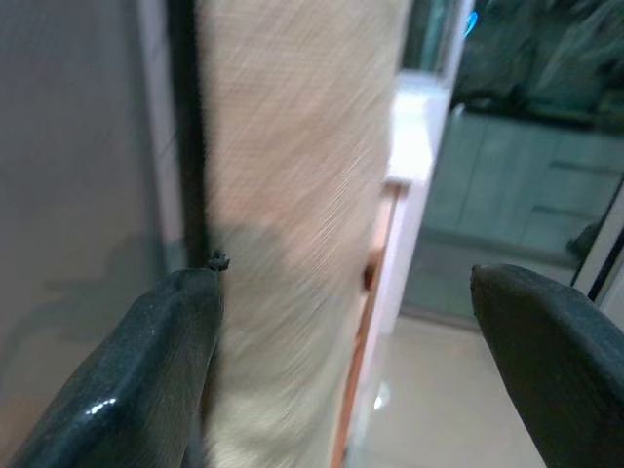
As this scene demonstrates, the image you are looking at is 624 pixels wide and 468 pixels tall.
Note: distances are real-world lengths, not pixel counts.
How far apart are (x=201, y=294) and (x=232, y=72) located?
0.047 metres

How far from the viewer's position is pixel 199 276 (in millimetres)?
72

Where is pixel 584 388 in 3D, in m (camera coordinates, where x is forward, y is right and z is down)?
(0.062, 0.043, 0.024)

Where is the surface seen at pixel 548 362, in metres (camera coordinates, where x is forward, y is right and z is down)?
(0.070, 0.042, 0.022)

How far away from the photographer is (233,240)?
0.110 meters

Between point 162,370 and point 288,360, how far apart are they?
0.201 feet

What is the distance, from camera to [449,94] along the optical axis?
984 millimetres

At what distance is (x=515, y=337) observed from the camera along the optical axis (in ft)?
0.266

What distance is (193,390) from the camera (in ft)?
0.265

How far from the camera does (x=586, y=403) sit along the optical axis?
0.062 metres

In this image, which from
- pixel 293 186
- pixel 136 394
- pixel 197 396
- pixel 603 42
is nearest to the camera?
pixel 136 394

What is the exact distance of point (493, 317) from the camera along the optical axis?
90mm

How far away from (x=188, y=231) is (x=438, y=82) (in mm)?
1025

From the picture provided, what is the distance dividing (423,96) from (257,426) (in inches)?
39.09

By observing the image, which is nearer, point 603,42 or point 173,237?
point 173,237

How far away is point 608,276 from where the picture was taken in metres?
1.146

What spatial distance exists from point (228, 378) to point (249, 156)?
0.071 metres

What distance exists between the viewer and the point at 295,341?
0.383ft

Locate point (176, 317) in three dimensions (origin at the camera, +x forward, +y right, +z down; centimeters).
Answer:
(6.7, -2.3, 1.3)

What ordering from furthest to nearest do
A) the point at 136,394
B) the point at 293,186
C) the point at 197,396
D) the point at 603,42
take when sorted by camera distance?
the point at 603,42, the point at 293,186, the point at 197,396, the point at 136,394

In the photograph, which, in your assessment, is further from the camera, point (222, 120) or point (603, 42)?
point (603, 42)

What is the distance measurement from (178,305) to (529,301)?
6.4cm

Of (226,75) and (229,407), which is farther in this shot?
(229,407)
